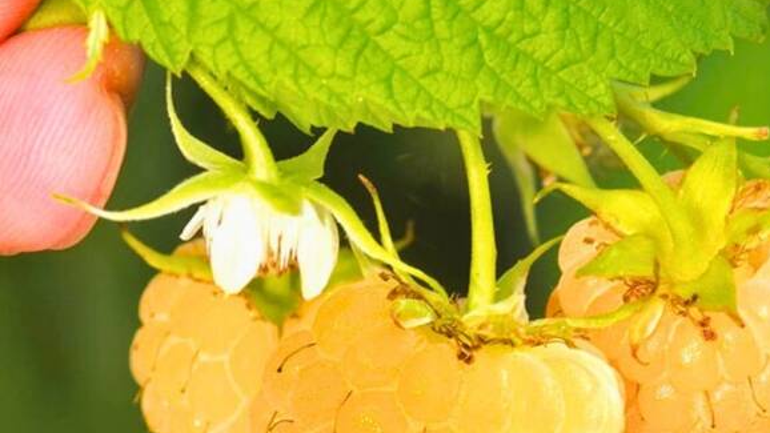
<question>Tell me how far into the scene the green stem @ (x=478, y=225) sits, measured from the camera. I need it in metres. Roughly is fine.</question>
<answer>The depth is 0.17 metres.</answer>
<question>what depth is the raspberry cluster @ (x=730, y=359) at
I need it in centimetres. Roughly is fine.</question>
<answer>Maybe 18 centimetres.</answer>
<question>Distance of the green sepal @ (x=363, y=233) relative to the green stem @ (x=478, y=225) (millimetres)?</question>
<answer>I'd say 8 millimetres.</answer>
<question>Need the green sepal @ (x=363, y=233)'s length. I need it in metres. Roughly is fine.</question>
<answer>About 0.01 metres, I think.</answer>
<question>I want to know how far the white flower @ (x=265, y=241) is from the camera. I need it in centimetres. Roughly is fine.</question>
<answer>Roughly 16 centimetres from the viewpoint.</answer>
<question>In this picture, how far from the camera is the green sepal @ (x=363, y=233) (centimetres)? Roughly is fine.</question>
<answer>16 centimetres from the camera.</answer>
